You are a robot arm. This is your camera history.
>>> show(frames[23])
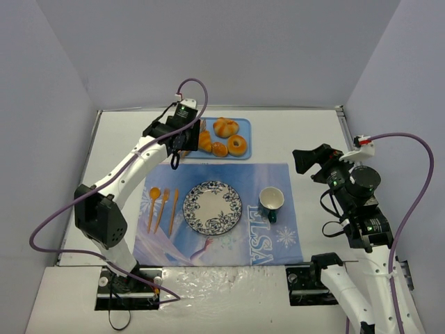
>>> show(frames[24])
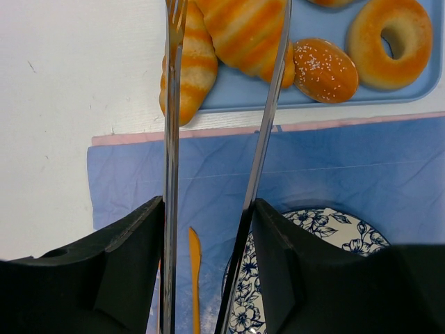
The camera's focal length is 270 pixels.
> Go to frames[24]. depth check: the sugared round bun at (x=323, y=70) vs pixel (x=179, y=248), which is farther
I'd go with pixel (x=179, y=248).
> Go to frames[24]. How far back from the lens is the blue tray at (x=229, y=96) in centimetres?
It's 32.4 cm away.
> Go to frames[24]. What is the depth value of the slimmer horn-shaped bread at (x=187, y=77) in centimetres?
28.4 cm or so.
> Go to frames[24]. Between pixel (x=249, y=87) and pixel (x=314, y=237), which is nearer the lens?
Closer: pixel (x=314, y=237)
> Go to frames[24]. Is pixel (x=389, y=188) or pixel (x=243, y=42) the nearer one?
The closer one is pixel (x=243, y=42).
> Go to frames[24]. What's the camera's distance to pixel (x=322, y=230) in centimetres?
It's 32.7 cm away.
